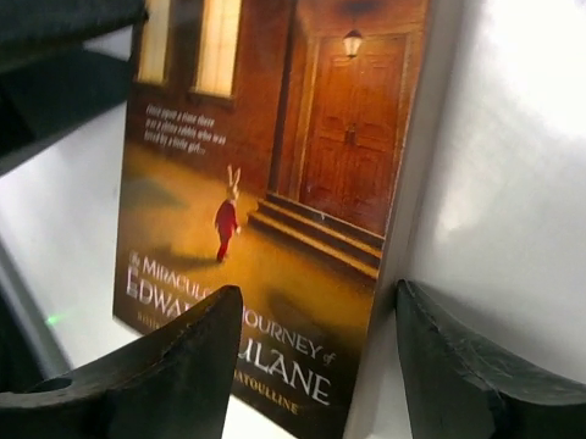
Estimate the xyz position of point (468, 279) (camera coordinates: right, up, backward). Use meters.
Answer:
(0.049, -0.017, -0.131)

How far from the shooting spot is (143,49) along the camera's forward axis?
18.4cm

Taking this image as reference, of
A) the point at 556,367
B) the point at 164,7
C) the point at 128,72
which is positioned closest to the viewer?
the point at 556,367

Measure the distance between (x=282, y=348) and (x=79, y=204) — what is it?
0.153 metres

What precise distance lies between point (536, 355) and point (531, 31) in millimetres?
83

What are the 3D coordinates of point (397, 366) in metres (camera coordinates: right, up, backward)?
(0.032, -0.045, -0.145)

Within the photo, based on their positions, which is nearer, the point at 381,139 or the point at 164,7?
the point at 381,139

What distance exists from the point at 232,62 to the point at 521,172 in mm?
93

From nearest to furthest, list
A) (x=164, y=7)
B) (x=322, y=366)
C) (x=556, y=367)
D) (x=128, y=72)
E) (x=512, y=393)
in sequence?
(x=512, y=393) → (x=556, y=367) → (x=322, y=366) → (x=164, y=7) → (x=128, y=72)

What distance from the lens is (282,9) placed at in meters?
0.141

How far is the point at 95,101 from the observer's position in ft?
0.676

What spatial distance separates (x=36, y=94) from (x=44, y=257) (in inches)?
4.55

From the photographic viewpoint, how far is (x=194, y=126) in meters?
0.169

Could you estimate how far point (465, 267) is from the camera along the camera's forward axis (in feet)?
0.430

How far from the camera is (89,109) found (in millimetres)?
206

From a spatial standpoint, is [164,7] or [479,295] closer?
[479,295]

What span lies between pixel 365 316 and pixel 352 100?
2.28 inches

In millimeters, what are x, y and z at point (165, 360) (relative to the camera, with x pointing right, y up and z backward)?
(-23, -25, -88)

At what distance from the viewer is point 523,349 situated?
4.84 inches

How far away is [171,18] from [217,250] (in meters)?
0.082

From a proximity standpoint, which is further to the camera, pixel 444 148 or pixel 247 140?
pixel 247 140

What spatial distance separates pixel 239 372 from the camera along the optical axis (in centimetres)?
16.2

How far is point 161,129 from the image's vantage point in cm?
18.1
